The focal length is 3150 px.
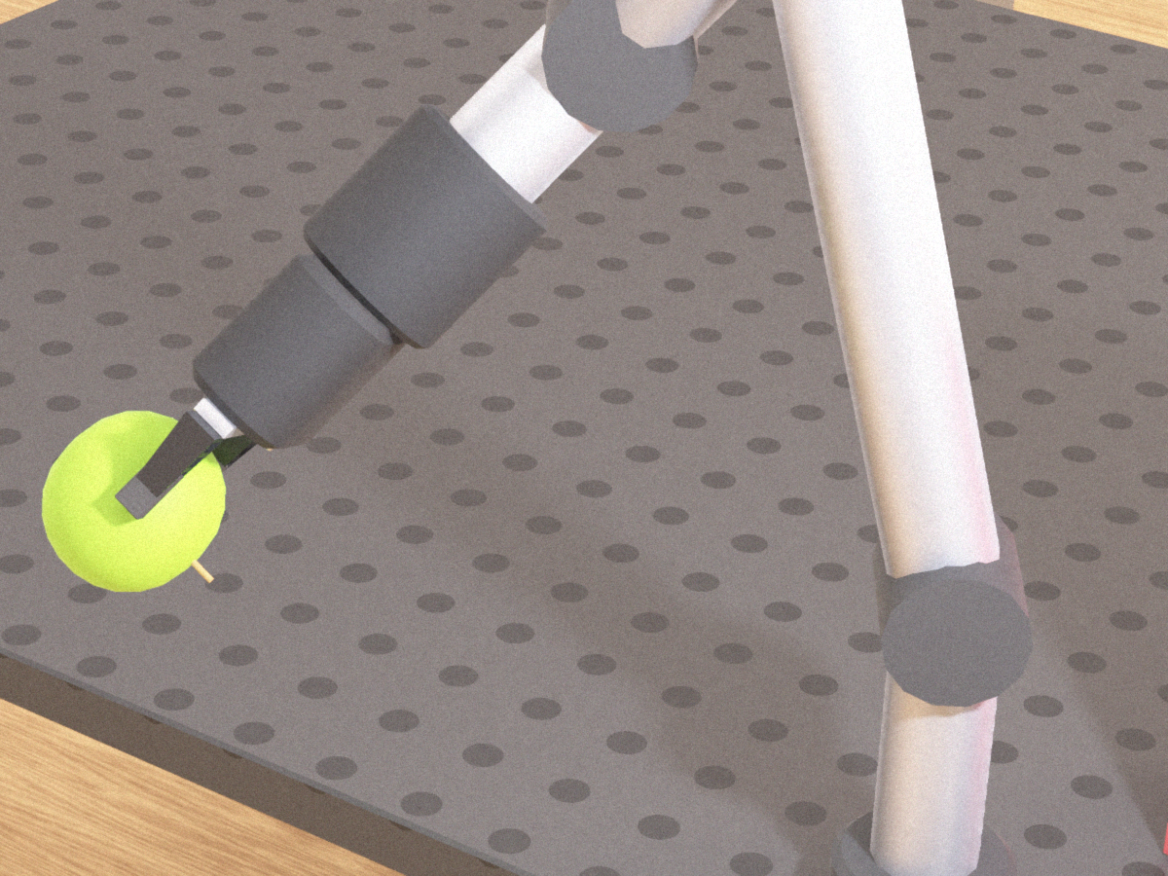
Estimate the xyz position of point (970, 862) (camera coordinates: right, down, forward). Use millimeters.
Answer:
(155, 170, 1261)

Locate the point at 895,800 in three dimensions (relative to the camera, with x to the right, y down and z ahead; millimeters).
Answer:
(123, 143, 1245)

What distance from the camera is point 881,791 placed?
1.254m

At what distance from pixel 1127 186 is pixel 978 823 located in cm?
79.3

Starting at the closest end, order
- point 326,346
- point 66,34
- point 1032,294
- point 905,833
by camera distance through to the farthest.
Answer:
point 326,346
point 905,833
point 1032,294
point 66,34

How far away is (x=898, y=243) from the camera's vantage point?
112.4 centimetres

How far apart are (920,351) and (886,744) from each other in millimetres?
181

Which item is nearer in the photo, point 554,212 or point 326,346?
point 326,346

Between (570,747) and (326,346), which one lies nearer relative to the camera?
(326,346)

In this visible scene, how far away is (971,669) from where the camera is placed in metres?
1.197

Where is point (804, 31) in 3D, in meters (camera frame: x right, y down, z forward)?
(0.076, -0.141, 1.090)

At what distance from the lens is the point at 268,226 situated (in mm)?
1868

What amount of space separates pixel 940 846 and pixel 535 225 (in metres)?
0.298

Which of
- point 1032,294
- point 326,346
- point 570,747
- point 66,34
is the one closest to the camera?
point 326,346

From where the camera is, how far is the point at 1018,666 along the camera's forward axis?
3.922ft

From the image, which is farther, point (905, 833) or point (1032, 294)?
point (1032, 294)

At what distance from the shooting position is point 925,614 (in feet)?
3.890

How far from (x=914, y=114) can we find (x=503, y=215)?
0.522ft

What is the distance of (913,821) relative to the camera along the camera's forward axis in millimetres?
1244

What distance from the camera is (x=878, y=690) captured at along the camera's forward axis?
4.740ft

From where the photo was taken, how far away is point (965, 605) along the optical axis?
1.183 m

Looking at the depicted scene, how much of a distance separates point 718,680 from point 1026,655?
0.277 metres

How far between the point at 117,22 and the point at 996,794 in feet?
3.348
